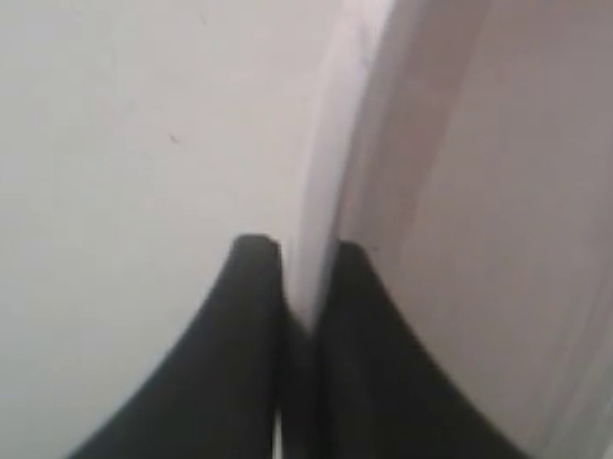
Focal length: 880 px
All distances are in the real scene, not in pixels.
How much is the distance from point (x=174, y=366) to point (x=164, y=225)? Round it.
Answer:
9 in
How much distance separates the camera from point (x=174, y=366)? Round it.
Answer:
4 in
Give me the range from the camera to point (x=411, y=407). Round it.
Answer:
4 in
Guess how far point (x=164, y=225) is from the lens. Round it.
Answer:
13 in
Which object, point (x=176, y=425) or point (x=232, y=58), has more distance to the camera?
Answer:
point (x=232, y=58)
